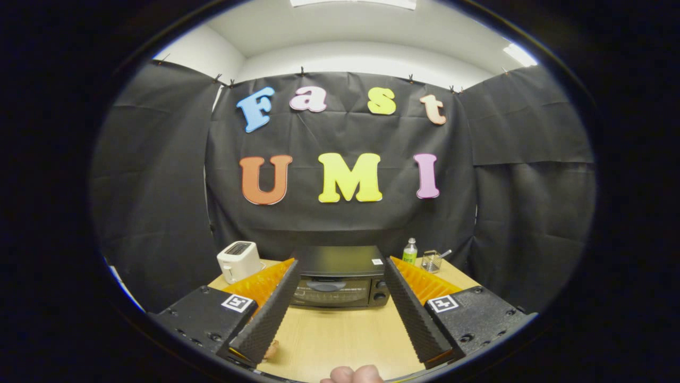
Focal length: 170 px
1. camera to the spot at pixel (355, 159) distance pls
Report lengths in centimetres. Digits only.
86.6
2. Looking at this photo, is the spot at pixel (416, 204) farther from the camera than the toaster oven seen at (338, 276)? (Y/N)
Y
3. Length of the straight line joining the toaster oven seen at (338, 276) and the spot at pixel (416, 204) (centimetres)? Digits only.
64.5
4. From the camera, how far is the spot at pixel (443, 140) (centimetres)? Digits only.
87.1
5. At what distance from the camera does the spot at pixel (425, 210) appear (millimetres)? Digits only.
877
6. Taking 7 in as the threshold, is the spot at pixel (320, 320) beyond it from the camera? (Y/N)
Y
